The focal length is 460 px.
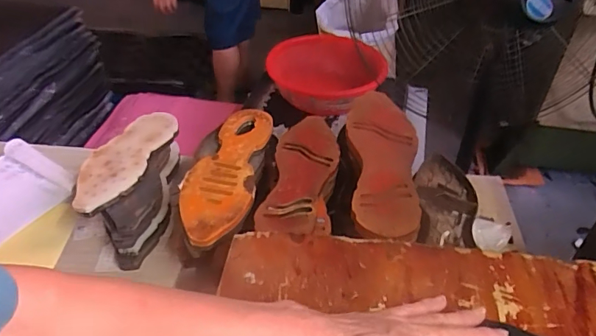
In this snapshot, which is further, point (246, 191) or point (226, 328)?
point (246, 191)

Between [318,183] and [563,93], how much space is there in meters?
1.41

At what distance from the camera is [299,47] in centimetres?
169.2

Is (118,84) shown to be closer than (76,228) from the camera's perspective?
No

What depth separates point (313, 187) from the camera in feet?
2.12

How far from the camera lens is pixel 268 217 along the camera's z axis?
1.989 feet

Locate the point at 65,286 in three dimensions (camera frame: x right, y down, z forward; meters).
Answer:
(-0.161, 0.082, 0.316)

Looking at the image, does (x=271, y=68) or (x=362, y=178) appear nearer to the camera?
(x=362, y=178)

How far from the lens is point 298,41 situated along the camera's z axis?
1687 mm

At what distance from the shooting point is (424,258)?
48.2 centimetres

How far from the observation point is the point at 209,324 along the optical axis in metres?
0.34

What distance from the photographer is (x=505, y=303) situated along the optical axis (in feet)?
1.45

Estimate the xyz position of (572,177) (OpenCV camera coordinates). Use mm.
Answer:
(1189, 40, 1977)

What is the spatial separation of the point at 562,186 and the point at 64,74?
2018 millimetres

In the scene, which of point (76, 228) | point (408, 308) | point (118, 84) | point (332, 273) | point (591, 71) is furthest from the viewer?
point (118, 84)

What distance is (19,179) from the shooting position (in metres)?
0.83

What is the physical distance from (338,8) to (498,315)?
5.735 feet

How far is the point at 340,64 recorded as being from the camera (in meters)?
1.69

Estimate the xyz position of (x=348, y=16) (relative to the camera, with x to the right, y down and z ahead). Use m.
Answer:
(0.223, -0.669, 2.016)

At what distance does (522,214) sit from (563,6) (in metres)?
1.35

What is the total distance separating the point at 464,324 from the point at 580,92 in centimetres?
159.0

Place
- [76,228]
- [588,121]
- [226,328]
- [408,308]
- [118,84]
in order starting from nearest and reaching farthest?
1. [226,328]
2. [408,308]
3. [76,228]
4. [588,121]
5. [118,84]

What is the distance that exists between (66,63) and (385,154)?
146.8 cm
